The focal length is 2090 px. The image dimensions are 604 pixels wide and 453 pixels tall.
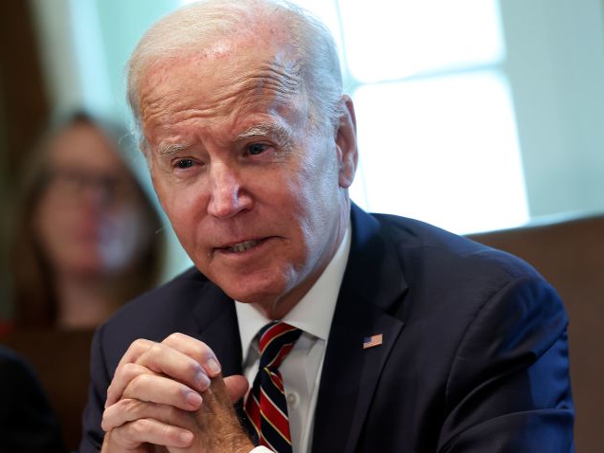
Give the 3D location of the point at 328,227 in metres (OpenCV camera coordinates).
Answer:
(0.05, 0.00, 3.73)

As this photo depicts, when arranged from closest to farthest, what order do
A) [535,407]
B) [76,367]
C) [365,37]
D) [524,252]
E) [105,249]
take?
[535,407] < [524,252] < [76,367] < [105,249] < [365,37]

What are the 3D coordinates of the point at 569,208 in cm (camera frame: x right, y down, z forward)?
(109, -7, 853)

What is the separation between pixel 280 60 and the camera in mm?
3533

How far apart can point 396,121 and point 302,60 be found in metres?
5.36

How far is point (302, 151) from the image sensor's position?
11.7ft

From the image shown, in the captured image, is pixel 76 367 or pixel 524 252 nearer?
pixel 524 252

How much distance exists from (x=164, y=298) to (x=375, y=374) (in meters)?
0.77

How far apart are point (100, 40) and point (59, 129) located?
2.04 m

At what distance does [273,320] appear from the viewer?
13.2 feet

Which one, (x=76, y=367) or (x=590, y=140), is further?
(x=590, y=140)

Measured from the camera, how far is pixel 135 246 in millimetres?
7499

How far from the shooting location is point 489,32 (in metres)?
8.69

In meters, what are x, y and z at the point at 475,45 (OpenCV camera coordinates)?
(0.72, -0.75, 8.71)

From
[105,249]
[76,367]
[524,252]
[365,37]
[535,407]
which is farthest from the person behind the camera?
[365,37]

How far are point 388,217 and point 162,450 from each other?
0.90 metres

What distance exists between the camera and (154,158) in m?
3.78

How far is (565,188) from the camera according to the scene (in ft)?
28.0

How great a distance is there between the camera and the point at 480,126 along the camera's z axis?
8.68m

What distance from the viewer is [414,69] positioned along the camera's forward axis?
890 cm

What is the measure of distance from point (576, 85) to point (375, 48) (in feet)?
3.42

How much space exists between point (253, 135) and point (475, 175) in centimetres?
526

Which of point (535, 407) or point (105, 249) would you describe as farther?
point (105, 249)
